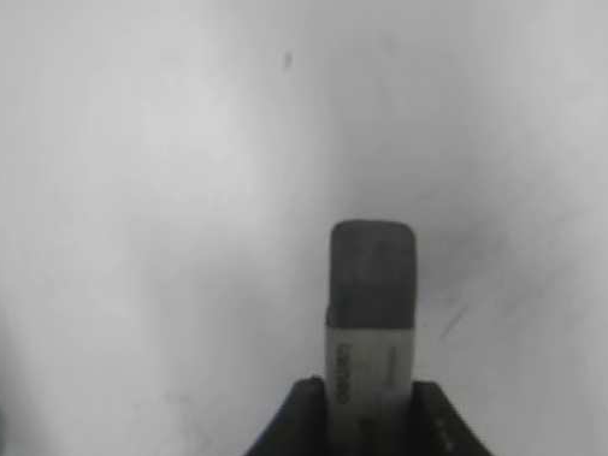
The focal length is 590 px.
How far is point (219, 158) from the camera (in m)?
0.185
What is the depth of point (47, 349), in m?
0.192
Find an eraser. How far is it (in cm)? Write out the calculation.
Position in the image: (373, 277)
Edges: (326, 378), (411, 382)
Span in the image = sqrt((411 - 326)^2 + (382 - 378)^2) = 85 px
Real span: about 1.6 cm
Distance = focal length * real span / span in the image = 590 * 1.6 / 85 = 11.1 cm
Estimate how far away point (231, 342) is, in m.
0.197
